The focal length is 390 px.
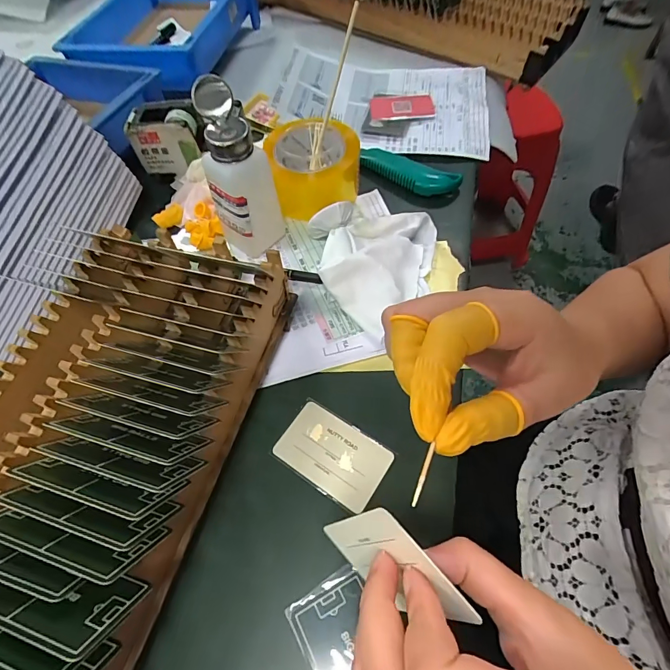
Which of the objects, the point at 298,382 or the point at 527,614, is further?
the point at 298,382

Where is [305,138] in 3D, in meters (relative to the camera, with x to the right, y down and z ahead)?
(-0.035, -0.225, 0.451)

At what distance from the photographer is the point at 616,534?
1.023 ft

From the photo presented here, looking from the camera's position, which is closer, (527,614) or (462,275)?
(527,614)

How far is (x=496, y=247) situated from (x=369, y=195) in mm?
943

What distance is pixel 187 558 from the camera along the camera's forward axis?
27.4 cm

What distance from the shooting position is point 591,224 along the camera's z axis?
144.5 centimetres

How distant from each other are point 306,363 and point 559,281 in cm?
123.3

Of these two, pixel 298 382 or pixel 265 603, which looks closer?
pixel 265 603

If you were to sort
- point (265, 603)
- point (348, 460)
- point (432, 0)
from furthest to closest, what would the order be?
point (432, 0)
point (348, 460)
point (265, 603)

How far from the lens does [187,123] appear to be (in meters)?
0.44

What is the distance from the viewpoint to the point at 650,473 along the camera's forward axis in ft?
0.81

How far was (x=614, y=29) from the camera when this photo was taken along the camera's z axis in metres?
1.83

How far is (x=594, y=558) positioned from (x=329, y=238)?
0.36 metres

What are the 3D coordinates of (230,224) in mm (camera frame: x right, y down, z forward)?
(-107, -112, 394)

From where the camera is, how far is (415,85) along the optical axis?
556 mm

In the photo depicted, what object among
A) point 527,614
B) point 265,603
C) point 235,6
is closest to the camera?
point 527,614

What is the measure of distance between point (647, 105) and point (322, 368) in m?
0.89

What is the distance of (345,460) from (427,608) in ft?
0.55

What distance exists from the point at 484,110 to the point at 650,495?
499 millimetres

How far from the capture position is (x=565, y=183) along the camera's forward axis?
4.894ft

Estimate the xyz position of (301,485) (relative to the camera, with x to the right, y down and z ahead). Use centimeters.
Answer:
(-2.7, 11.8, 29.9)

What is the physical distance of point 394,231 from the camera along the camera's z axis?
16.47 inches
